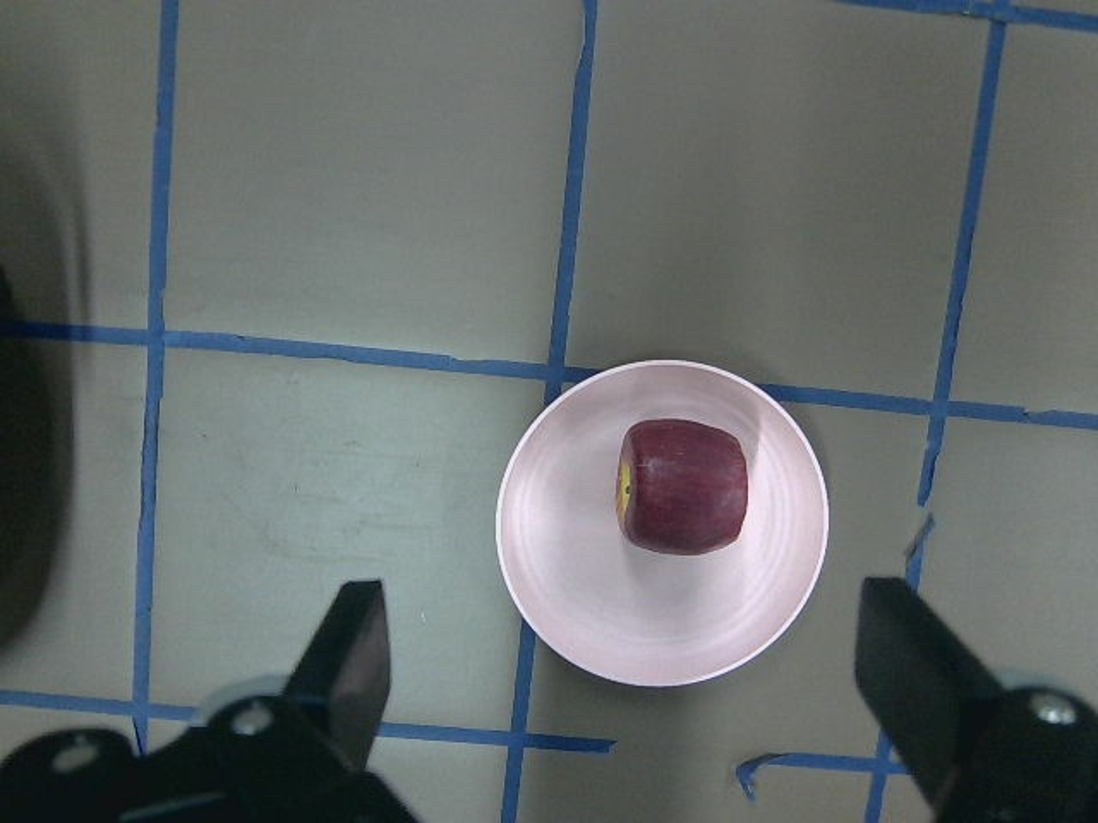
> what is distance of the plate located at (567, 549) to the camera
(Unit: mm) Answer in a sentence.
From where the picture was taken, the plate located at (567, 549) is about 483 millimeters away.
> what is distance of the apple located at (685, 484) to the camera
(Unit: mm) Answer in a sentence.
From where the picture was taken, the apple located at (685, 484) is about 404 millimeters away.
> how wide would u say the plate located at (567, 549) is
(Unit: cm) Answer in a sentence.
The plate located at (567, 549) has a width of 19.2 centimeters.
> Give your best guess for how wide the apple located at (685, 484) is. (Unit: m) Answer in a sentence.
The apple located at (685, 484) is approximately 0.069 meters in width.
